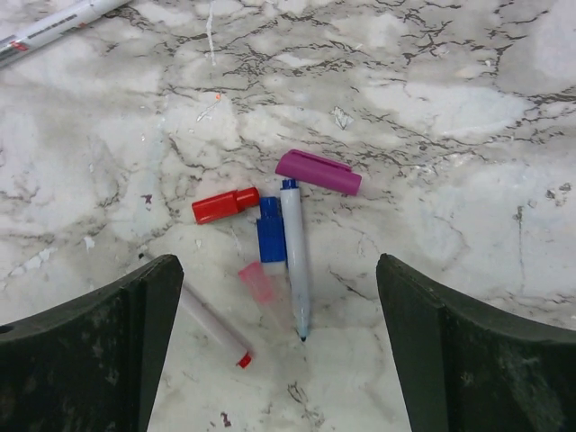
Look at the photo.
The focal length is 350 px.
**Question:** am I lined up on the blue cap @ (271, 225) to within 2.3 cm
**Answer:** Yes

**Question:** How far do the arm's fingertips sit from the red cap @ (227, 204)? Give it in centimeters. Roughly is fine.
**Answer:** Estimated at 5 cm.

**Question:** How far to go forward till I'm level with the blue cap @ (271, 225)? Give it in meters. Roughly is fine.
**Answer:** Roughly 0.03 m ahead of the tips.

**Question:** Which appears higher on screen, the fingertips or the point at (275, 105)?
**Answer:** The point at (275, 105) is higher in the photo.

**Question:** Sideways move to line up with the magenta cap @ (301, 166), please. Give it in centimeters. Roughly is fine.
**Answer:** Approximately 1 cm right.

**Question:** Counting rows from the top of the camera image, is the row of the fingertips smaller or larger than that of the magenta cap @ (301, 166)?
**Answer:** The row number is larger for the fingertips.

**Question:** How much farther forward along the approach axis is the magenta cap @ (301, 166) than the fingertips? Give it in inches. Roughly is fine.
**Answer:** About 2 in.

